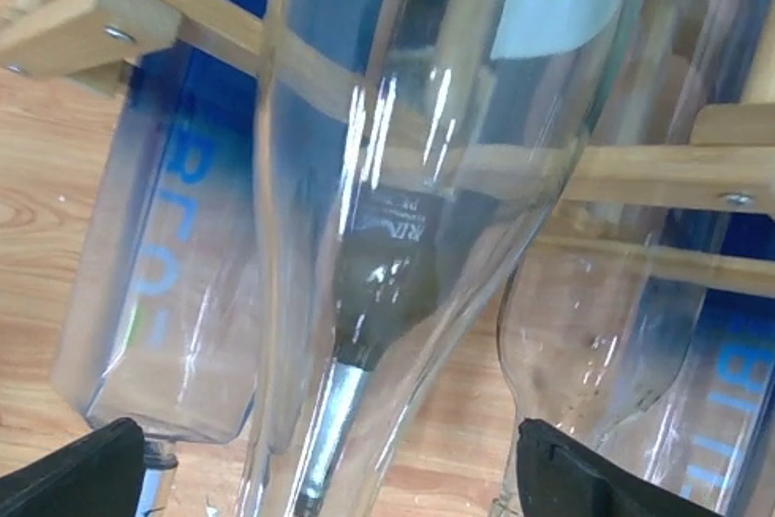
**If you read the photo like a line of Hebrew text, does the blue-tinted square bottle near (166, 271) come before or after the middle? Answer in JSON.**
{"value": "after"}

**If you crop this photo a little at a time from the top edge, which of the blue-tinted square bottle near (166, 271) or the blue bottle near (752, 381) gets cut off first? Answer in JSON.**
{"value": "the blue-tinted square bottle"}

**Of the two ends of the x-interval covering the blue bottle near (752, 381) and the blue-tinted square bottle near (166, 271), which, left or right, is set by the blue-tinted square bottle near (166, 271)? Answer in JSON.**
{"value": "left"}

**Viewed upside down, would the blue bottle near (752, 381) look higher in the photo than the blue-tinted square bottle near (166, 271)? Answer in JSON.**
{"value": "yes"}

